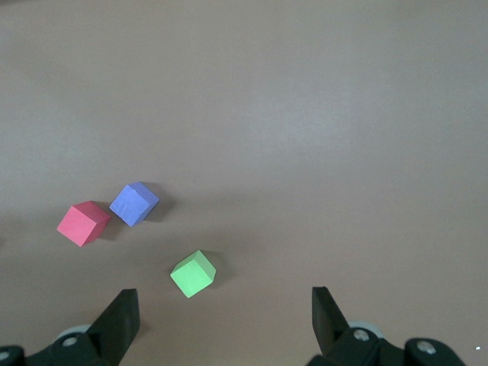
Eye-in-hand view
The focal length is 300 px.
<question>If the image is cropped to the columns between its right edge and the red block at (85, 220)'s center, is the green cube at (194, 274)'s center inside the crop?</question>
<answer>yes</answer>
<question>Suppose the robot wants the purple block at (134, 202) dead centre in its view. Should it rotate the camera left or right?</question>
<answer>left</answer>
<question>In pixel coordinates, is x of the red block at (85, 220) minus x of the green cube at (194, 274) negative or positive?</question>
<answer>negative</answer>
